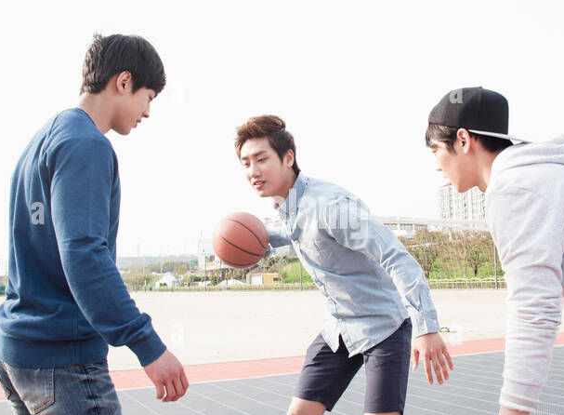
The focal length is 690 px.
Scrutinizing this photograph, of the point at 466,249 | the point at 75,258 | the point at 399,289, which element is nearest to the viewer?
the point at 75,258

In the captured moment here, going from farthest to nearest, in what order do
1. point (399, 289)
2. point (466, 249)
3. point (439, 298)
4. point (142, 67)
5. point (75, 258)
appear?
point (466, 249), point (439, 298), point (399, 289), point (142, 67), point (75, 258)

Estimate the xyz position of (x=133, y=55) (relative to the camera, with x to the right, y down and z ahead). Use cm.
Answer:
(-50, -51, 242)

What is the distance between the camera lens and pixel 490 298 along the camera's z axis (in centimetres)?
3284

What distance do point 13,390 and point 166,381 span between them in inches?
21.7

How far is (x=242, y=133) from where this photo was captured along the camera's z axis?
12.0ft

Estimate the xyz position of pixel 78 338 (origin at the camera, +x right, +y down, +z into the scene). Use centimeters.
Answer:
(-62, 40, 212)

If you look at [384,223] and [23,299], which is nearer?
[23,299]

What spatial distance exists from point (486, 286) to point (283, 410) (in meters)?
43.3

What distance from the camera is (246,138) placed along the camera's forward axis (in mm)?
3650

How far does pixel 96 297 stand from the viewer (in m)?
2.00

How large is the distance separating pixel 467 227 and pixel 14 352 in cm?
6088

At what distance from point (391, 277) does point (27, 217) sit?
5.68 feet

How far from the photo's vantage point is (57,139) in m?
2.16

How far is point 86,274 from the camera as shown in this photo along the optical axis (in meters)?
2.01

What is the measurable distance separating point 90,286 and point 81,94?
2.47 ft

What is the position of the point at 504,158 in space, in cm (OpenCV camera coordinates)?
(68, -15, 208)

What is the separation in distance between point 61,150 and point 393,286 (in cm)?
185

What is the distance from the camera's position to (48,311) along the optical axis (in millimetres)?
2144

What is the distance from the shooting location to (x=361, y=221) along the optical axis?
131 inches

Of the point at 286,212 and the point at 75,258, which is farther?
the point at 286,212

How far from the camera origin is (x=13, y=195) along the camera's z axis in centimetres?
233

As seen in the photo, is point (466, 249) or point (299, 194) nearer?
point (299, 194)
